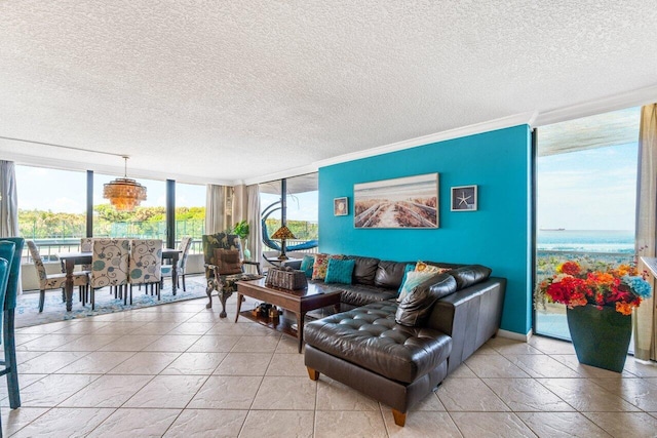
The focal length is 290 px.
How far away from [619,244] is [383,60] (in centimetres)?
306

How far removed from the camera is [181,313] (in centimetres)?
403

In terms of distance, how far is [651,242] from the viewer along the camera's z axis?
2607 millimetres

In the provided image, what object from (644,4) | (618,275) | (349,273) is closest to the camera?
(644,4)

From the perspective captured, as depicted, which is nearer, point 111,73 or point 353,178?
point 111,73

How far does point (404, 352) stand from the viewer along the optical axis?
1.77 metres

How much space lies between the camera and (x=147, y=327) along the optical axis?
345 cm

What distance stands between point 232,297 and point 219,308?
717 mm

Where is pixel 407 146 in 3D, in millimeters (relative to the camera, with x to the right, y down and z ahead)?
(1126, -1045, 4129)

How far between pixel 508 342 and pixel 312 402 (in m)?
2.31

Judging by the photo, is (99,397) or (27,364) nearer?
(99,397)

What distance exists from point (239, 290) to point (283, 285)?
67cm

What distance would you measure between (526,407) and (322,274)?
2.71m

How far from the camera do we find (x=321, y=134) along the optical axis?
3867 millimetres

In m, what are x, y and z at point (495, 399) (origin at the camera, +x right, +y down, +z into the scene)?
(1.19, 1.28, 2.05)

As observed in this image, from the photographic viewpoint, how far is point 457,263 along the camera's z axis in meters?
3.58

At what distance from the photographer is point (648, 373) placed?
7.91 ft

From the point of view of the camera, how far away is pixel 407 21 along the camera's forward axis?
1.69 meters

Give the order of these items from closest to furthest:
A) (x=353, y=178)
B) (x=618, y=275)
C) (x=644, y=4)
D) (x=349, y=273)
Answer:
(x=644, y=4)
(x=618, y=275)
(x=349, y=273)
(x=353, y=178)

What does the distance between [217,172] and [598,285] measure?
6.67 metres

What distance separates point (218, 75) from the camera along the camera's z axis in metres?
2.32

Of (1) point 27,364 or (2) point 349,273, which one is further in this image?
(2) point 349,273

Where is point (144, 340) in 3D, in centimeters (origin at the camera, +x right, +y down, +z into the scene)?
(-197, 129, 307)
